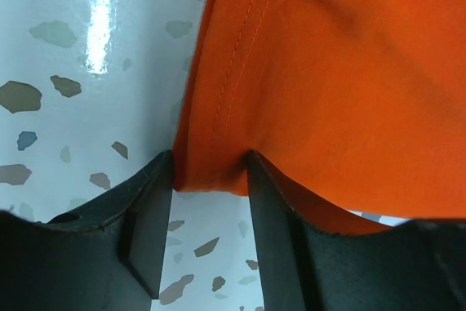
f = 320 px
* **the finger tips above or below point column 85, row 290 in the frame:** above
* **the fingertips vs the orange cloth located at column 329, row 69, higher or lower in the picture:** lower
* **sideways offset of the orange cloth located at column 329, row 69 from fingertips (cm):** right 5.1
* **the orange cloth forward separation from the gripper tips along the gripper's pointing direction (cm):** 2.0
